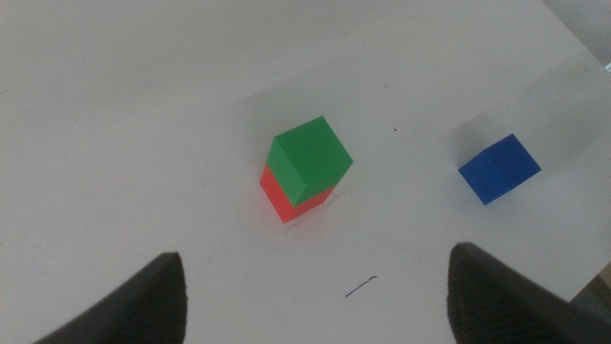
**What side-to-side motion aligns the claw with the blue cube near 499,167?**
That's 19.6 cm right.

**How far must the end effector move forward until its tips are level with the blue cube near 499,167?**
Around 31.7 cm forward.

**Check whether the end effector's approach axis comes within 3 cm of the green cube near 307,157. (Y/N)**
N

**Please estimate the fingertips' distance from the red cube near 277,195.**
It's 28.5 cm.

**How much does the wrist need to advance for the fingertips to be even with the green cube near 307,157?**
Approx. 23.1 cm.

